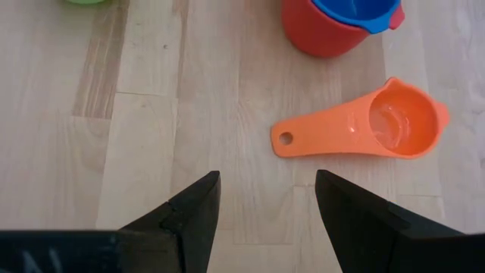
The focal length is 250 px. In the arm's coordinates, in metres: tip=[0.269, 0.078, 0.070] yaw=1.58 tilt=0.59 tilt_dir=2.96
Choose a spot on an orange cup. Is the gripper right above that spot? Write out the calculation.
Orange cup: at (364, 130)
Spot straight below the gripper: (245, 184)
Error right in the picture ~ 0.086 m
Error up in the picture ~ 0.039 m
Picture right, in the arm's axes = (cos(yaw), sin(yaw)) = (cos(1.58), sin(1.58)) = (-0.009, 1.000)
Picture up, in the arm's axes = (-sin(yaw), cos(yaw)) = (-1.000, -0.009)
Move = error right * picture right + error up * picture up = 0.086 * (-0.009, 1.000) + 0.039 * (-1.000, -0.009) = (-0.040, 0.086) m
Goal = tip + move = (0.269, 0.078) + (-0.040, 0.086) = (0.229, 0.164) m
Distance to move = sqrt((-0.040)**2 + 0.086**2) = 0.095 m
Lined up (within 0.02 m)? 0.095 >= 0.02, so no
